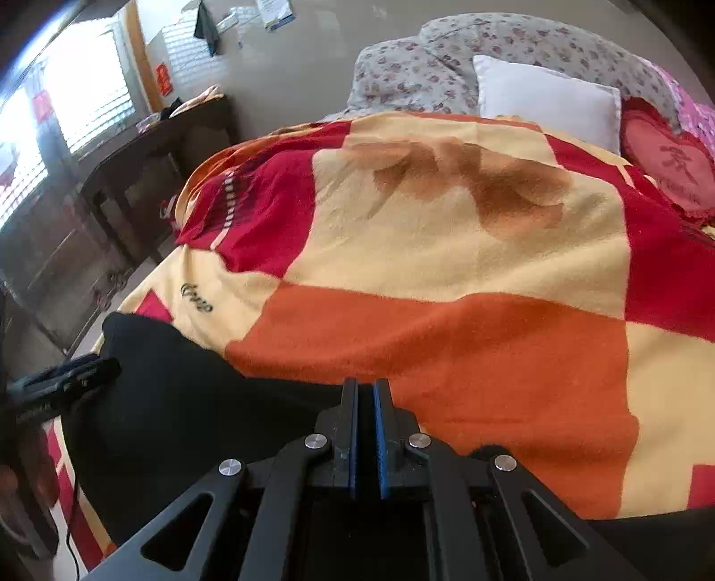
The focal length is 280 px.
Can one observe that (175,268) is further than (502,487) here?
Yes

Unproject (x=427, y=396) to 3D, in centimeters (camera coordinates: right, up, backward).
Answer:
(3.4, -4.0, -13.2)

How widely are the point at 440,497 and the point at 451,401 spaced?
0.248 ft

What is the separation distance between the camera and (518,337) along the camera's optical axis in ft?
0.449

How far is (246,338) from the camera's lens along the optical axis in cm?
17.8

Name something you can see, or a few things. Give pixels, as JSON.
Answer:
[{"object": "pants", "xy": [178, 424]}]

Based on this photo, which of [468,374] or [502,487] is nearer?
[502,487]

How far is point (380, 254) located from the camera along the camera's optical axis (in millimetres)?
194

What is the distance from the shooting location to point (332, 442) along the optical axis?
0.270 ft

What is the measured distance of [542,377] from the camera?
0.121m

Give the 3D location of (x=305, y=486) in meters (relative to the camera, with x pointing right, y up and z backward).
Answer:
(-0.015, -0.046, -0.064)

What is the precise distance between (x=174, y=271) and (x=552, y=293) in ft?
1.181

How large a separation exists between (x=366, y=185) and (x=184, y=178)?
2.343 m

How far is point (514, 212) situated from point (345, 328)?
5.36 inches

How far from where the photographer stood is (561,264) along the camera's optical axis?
0.136 m

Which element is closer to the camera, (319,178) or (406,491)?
(406,491)

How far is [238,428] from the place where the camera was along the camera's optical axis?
0.120 meters

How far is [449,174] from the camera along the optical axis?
0.556 feet
